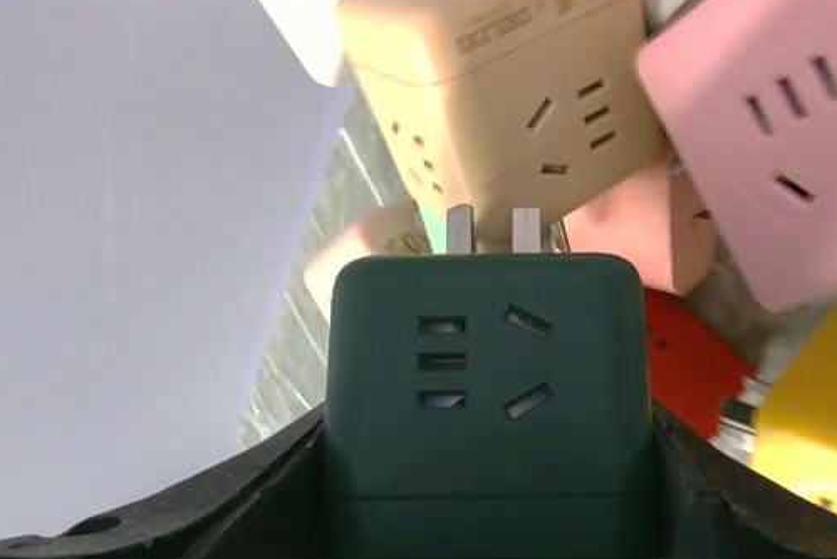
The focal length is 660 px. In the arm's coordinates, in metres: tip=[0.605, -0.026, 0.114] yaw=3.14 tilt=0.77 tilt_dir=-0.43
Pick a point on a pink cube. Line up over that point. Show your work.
Pink cube: at (824, 113)
Going straight down, the gripper lands at: (655, 292)
Error right in the picture ≈ 0.045 m
Error up in the picture ≈ 0.067 m
Picture right, in the arm's axes = (cos(yaw), sin(yaw)) = (cos(3.14), sin(3.14)) = (-1.000, 0.002)
Picture up, in the arm's axes = (-sin(yaw), cos(yaw)) = (-0.002, -1.000)
Move = error right × picture right + error up × picture up = 0.045 × (-1.000, 0.002) + 0.067 × (-0.002, -1.000) = (-0.045, -0.067) m
New position = tip + move = (0.605, -0.026) + (-0.045, -0.067) = (0.560, -0.093) m
Length of the move = √((-0.045)² + (-0.067)²) = 0.081 m
Lined up already (within 0.02 m)? 0.081 ≥ 0.02, so no
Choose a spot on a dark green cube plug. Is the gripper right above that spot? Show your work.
Dark green cube plug: at (485, 370)
Going straight down, the gripper lands at: (655, 292)
Error right in the picture ≈ 0.018 m, ignoring height (the point only appears left of the landing spot because of the viewpoint)
Error up in the picture ≈ 0.030 m, ignoring height (the point only appears below the landing spot because of the viewpoint)
Picture right, in the arm's axes = (cos(yaw), sin(yaw)) = (cos(3.14), sin(3.14)) = (-1.000, 0.002)
Picture up, in the arm's axes = (-sin(yaw), cos(yaw)) = (-0.002, -1.000)
Move = error right × picture right + error up × picture up = 0.018 × (-1.000, 0.002) + 0.030 × (-0.002, -1.000) = (-0.018, -0.030) m
New position = tip + move = (0.605, -0.026) + (-0.018, -0.030) = (0.587, -0.056) m
Length of the move = √((-0.018)² + (-0.030)²) = 0.035 m
Lined up (within 0.02 m)? 0.035 ≥ 0.02, so no
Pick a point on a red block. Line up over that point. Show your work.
Red block: at (690, 363)
Going straight down, the gripper lands at: (655, 292)
Error right in the picture ≈ 0.012 m
Error up in the picture ≈ -0.023 m
Picture right, in the arm's axes = (cos(yaw), sin(yaw)) = (cos(3.14), sin(3.14)) = (-1.000, 0.002)
Picture up, in the arm's axes = (-sin(yaw), cos(yaw)) = (-0.002, -1.000)
Move = error right × picture right + error up × picture up = 0.012 × (-1.000, 0.002) + (-0.023) × (-0.002, -1.000) = (-0.012, 0.023) m
New position = tip + move = (0.605, -0.026) + (-0.012, 0.023) = (0.593, -0.003) m
Length of the move = √((-0.012)² + 0.023²) = 0.026 m
Lined up already (within 0.02 m)? 0.026 ≥ 0.02, so no
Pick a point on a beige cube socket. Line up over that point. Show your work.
Beige cube socket: at (505, 78)
Going straight down, the gripper lands at: (655, 292)
Error right in the picture ≈ -0.015 m
Error up in the picture ≈ 0.065 m
Picture right, in the arm's axes = (cos(yaw), sin(yaw)) = (cos(3.14), sin(3.14)) = (-1.000, 0.002)
Picture up, in the arm's axes = (-sin(yaw), cos(yaw)) = (-0.002, -1.000)
Move = error right × picture right + error up × picture up = -0.015 × (-1.000, 0.002) + 0.065 × (-0.002, -1.000) = (0.015, -0.065) m
New position = tip + move = (0.605, -0.026) + (0.015, -0.065) = (0.620, -0.091) m
Length of the move = √(0.015² + (-0.065)²) = 0.067 m
Lined up already (within 0.02 m)? 0.067 ≥ 0.02, so no
